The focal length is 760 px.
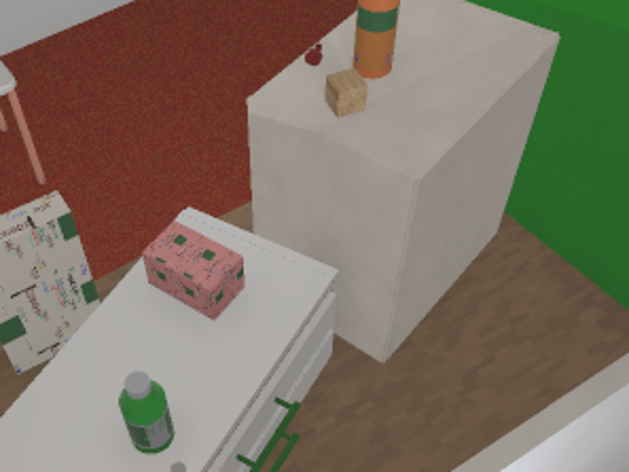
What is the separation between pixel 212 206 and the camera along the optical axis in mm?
2697

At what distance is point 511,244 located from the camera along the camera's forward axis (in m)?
1.446

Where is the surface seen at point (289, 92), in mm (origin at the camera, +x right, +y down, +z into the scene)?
(-37, -198, 1069)

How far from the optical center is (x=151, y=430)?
2.892 ft

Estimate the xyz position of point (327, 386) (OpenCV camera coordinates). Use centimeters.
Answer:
(2.0, 24.3, 123.4)

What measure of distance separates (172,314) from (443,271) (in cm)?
46.5

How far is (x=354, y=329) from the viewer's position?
1.255 metres

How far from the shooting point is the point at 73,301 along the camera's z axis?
119.0 cm

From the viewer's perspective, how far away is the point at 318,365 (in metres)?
1.200

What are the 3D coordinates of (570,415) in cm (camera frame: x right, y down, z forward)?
(20.1, 14.4, 63.7)

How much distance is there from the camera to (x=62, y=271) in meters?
1.132

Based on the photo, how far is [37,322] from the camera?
1170mm

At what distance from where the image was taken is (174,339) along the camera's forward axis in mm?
1042
